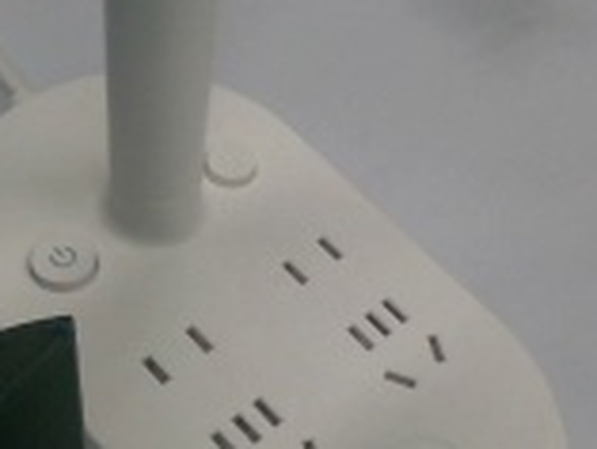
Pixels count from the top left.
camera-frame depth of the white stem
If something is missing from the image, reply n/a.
about 6.3 in
